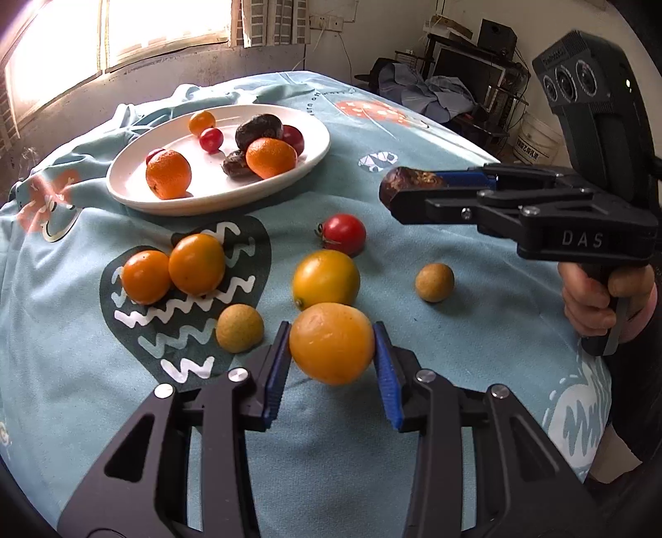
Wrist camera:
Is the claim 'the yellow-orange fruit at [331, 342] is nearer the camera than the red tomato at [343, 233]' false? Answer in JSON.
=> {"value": "no"}
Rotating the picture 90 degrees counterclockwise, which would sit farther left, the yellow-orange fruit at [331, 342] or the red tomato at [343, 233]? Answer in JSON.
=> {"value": "the red tomato"}
